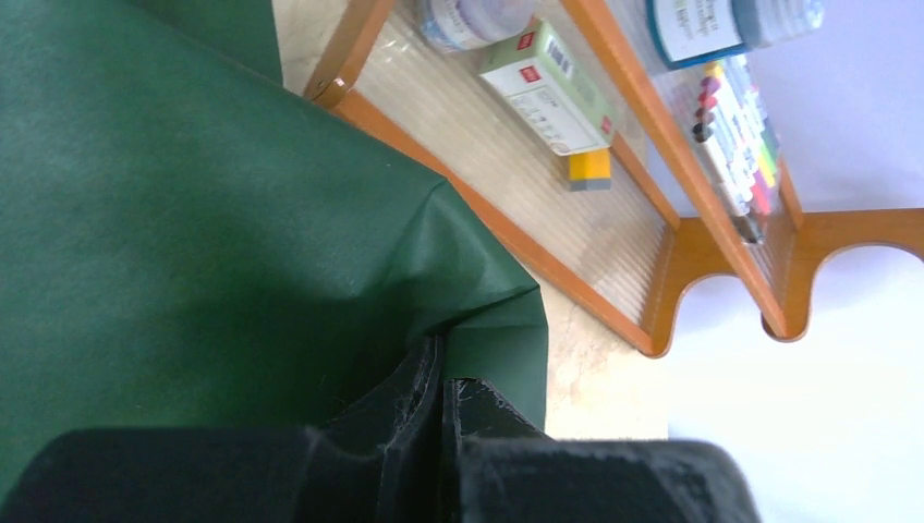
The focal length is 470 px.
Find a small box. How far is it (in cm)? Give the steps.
Position in the image: (534, 73)
Endpoints: (523, 117), (583, 71)
Apparent span = sqrt((583 - 523)^2 + (117 - 71)^2) = 76 px
Real span: about 5.8 cm
Distance = focal length * real span / apparent span = 470 * 5.8 / 76 = 35.9 cm
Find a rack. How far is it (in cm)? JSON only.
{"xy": [623, 255], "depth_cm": 54.5}
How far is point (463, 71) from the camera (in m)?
0.360
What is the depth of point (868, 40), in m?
0.455
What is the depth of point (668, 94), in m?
0.274
